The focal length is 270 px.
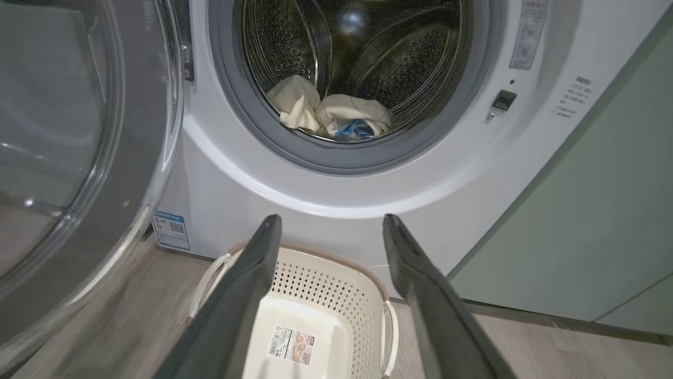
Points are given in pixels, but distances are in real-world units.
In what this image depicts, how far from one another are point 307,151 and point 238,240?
0.778 ft

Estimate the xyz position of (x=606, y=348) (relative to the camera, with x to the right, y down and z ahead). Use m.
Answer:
(0.728, 0.428, 0.678)

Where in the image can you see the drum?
(399, 55)

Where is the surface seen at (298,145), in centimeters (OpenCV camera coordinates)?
(-6.1, -6.9, 41.8)

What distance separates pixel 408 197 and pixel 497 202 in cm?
13.2

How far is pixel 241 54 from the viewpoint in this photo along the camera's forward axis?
34.0 centimetres

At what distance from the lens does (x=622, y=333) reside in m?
0.723

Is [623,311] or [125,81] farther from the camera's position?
[623,311]

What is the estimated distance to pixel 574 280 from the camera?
0.515m

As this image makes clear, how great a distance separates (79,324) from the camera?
457 millimetres

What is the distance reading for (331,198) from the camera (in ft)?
1.465

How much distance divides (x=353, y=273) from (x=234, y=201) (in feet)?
0.828

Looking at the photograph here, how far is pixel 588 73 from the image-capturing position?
0.898 ft

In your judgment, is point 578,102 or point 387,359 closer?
point 578,102

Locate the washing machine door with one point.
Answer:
(70, 130)

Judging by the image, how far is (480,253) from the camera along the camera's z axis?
1.578 ft

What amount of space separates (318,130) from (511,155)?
0.292 m

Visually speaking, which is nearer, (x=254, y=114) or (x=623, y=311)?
(x=254, y=114)

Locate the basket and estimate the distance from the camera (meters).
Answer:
(324, 281), 0.530 meters

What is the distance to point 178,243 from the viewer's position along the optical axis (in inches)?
21.73
